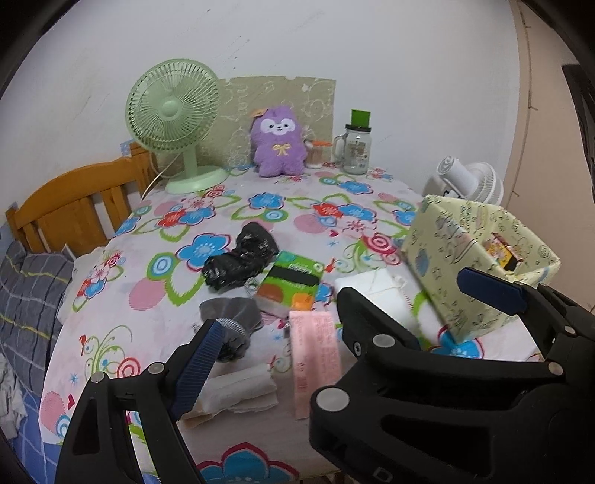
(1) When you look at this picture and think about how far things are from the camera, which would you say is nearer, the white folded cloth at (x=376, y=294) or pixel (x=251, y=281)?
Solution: white folded cloth at (x=376, y=294)
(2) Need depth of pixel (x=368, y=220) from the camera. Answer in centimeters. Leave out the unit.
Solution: 39.7
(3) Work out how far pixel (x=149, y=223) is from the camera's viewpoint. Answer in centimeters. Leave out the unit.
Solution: 38.4
